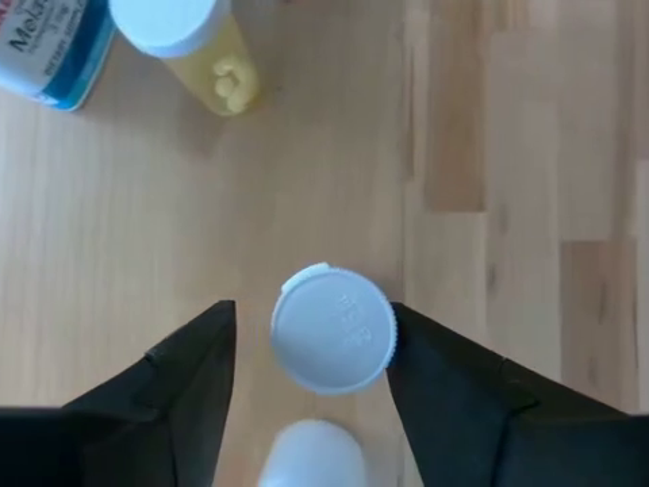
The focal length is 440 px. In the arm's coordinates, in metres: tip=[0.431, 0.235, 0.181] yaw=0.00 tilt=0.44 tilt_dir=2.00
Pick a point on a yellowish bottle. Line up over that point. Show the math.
Yellowish bottle: at (196, 54)
Where the gripper would land: (317, 323)
Offset right in the image ≈ -0.049 m
Offset up in the image ≈ 0.094 m
Image right, in the arm's axes = (cos(yaw), sin(yaw)) = (cos(0.00), sin(0.00)) = (1.000, 0.000)
Image up, in the arm's axes = (-sin(yaw), cos(yaw)) = (0.000, 1.000)
Move = offset right × image right + offset up × image up = -0.049 × (1.000, 0.000) + 0.094 × (0.000, 1.000) = (-0.049, 0.094) m
Goal = tip + move = (0.431, 0.235) + (-0.049, 0.094) = (0.382, 0.329) m
Length of the move = √((-0.049)² + 0.094²) = 0.106 m
Lined up before moving (within 0.02 m)? 0.106 ≥ 0.02, so no
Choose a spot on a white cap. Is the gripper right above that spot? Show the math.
White cap: at (334, 329)
Where the gripper would land: (317, 323)
Offset right in the image ≈ 0.005 m
Offset up in the image ≈ 0.002 m
Image right, in the arm's axes = (cos(yaw), sin(yaw)) = (cos(0.00), sin(0.00)) = (1.000, 0.000)
Image up, in the arm's axes = (-sin(yaw), cos(yaw)) = (0.000, 1.000)
Move = offset right × image right + offset up × image up = 0.005 × (1.000, 0.000) + 0.002 × (0.000, 1.000) = (0.005, 0.002) m
Goal = tip + move = (0.431, 0.235) + (0.005, 0.002) = (0.436, 0.237) m
Length of the move = √(0.005² + 0.002²) = 0.005 m
Lined up (within 0.02 m)? 0.005 < 0.02, so yes
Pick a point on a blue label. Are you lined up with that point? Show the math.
Blue label: at (3, 39)
Where the gripper would land: (317, 323)
Offset right in the image ≈ -0.094 m
Offset up in the image ≈ 0.083 m
Image right, in the arm's axes = (cos(yaw), sin(yaw)) = (cos(0.00), sin(0.00)) = (1.000, 0.000)
Image up, in the arm's axes = (-sin(yaw), cos(yaw)) = (0.000, 1.000)
Move = offset right × image right + offset up × image up = -0.094 × (1.000, 0.000) + 0.083 × (0.000, 1.000) = (-0.094, 0.083) m
Goal = tip + move = (0.431, 0.235) + (-0.094, 0.083) = (0.337, 0.318) m
Length of the move = √((-0.094)² + 0.083²) = 0.125 m
Lined up (within 0.02 m)? 0.125 ≥ 0.02, so no
